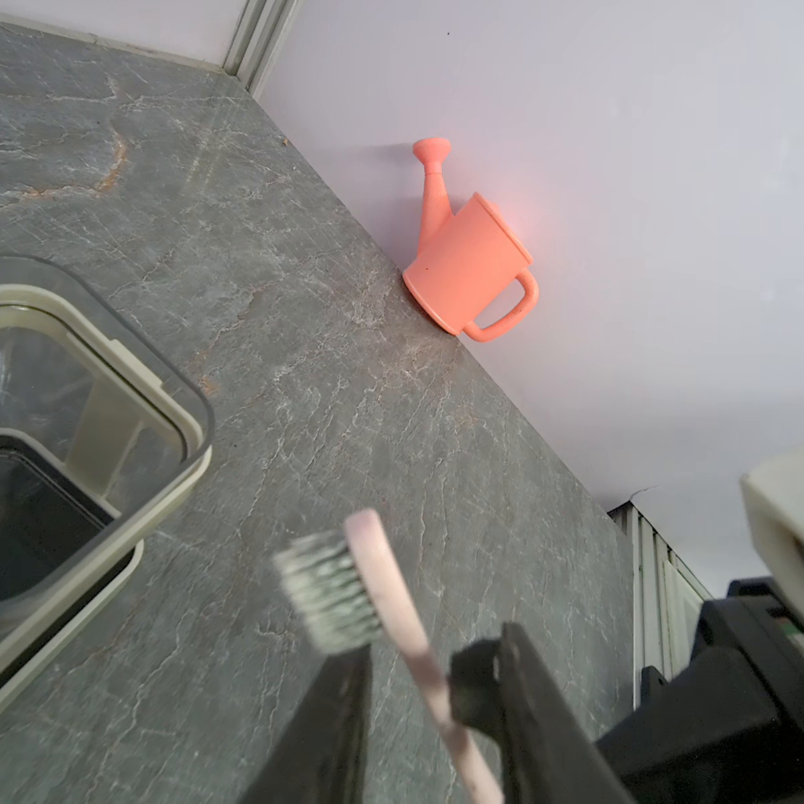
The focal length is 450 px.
Which way is the coral plastic watering can near (473, 255) from the gripper, left or right? Should be right.
What is the forward (approach-axis) distance from the jaw tips to the coral plastic watering can near (473, 255)? Roughly 0.425 m ahead of the tips.
